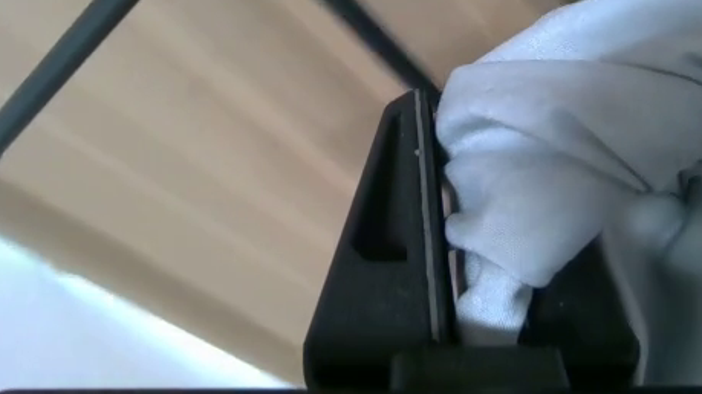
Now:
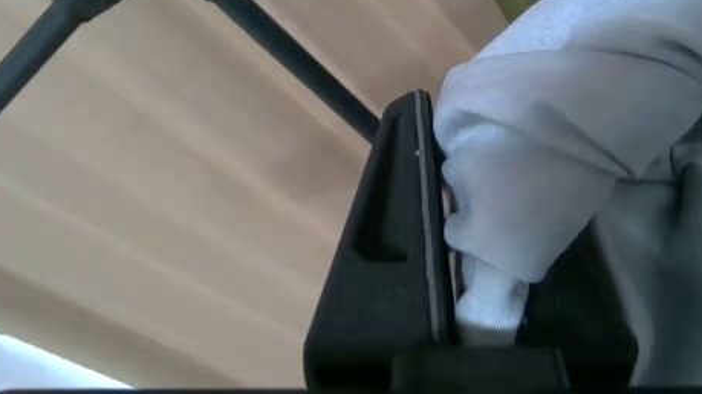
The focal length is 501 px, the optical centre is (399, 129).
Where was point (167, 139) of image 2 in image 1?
[225, 106]
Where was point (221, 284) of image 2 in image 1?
[272, 249]
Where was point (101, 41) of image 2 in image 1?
[164, 7]
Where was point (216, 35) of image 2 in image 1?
[275, 2]
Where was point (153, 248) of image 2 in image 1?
[209, 210]
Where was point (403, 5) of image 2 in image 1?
out of view
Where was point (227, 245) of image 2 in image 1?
[279, 211]
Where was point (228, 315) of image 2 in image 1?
[278, 278]
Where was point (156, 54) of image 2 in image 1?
[216, 20]
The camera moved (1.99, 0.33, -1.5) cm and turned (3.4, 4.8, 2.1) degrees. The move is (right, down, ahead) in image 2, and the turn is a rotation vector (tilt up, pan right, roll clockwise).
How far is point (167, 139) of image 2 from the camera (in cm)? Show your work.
Same point in image 1: (225, 106)
Lens distortion: small
Corrected for the turn = (225, 106) rotated by (-3.4, -4.8, -2.1) degrees = (176, 143)
Parallax in x = 176 − 167 = 9 px, too small to triangulate
Depth ≈ 73.2 cm
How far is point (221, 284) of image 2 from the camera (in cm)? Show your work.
Same point in image 1: (272, 249)
Lens distortion: small
Corrected for the turn = (272, 249) rotated by (-3.4, -4.8, -2.1) degrees = (229, 290)
Parallax in x = 229 − 221 = 8 px, too small to triangulate
Depth ≈ 91.6 cm
